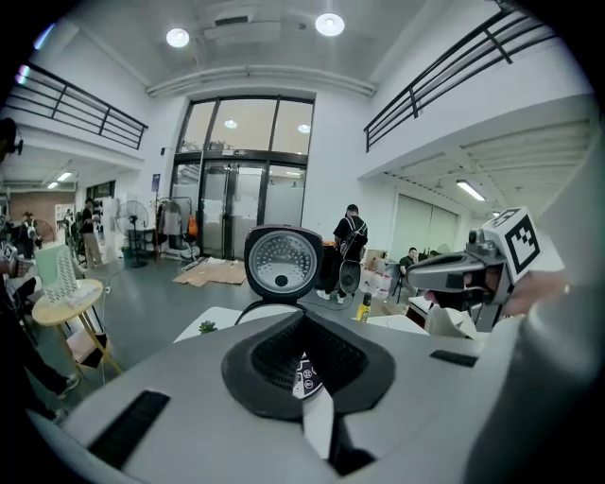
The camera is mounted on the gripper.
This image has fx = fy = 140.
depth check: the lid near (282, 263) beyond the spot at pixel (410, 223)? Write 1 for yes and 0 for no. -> 0
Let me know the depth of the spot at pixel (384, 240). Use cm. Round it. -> 335cm
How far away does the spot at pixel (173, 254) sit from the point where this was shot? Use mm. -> 2811mm
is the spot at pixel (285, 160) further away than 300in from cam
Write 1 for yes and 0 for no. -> 0
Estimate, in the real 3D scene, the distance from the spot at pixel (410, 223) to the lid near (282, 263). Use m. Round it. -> 4.29m
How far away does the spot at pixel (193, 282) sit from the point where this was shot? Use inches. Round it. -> 82in
